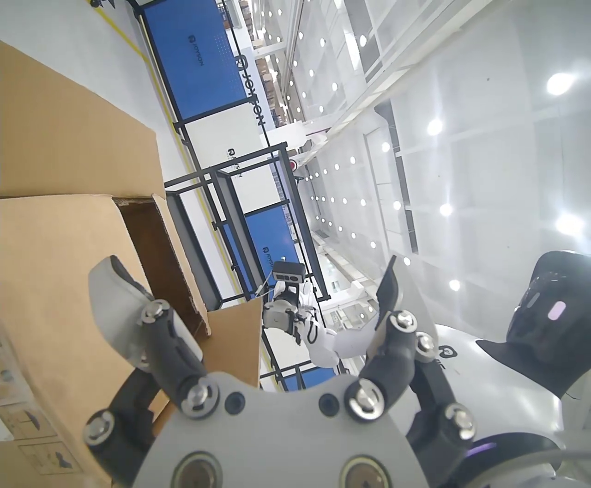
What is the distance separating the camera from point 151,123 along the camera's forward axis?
2.221 meters

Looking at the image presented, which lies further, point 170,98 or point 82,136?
point 170,98

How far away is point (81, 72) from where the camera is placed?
134.4 cm

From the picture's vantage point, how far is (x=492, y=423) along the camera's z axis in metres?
0.284

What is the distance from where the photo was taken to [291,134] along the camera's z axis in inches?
199.74

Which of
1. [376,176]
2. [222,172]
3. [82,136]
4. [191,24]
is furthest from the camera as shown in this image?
[376,176]

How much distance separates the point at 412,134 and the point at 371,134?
0.984 m

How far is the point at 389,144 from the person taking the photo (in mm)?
4506

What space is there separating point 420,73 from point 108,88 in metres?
4.532

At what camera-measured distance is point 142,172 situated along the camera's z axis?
0.335 meters

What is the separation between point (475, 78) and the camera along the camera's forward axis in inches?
113.27

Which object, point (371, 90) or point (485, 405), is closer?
point (485, 405)

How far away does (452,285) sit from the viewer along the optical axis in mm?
4068

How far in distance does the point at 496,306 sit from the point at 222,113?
16.771ft

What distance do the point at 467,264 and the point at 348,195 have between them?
10.794 ft

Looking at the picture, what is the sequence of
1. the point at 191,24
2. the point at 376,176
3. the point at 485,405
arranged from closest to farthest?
1. the point at 485,405
2. the point at 191,24
3. the point at 376,176

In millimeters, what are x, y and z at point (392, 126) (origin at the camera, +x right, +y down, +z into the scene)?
(2239, -2456, 4377)

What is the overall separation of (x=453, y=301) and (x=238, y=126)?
4847 mm

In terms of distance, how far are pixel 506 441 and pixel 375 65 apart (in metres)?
5.284

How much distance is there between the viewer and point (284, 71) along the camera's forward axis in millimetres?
5338

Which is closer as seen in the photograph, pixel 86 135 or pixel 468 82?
pixel 86 135

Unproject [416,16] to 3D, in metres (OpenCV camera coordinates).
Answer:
(2.022, -3.474, 2.988)

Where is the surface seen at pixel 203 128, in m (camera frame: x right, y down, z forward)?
(-1.038, -1.580, 2.870)
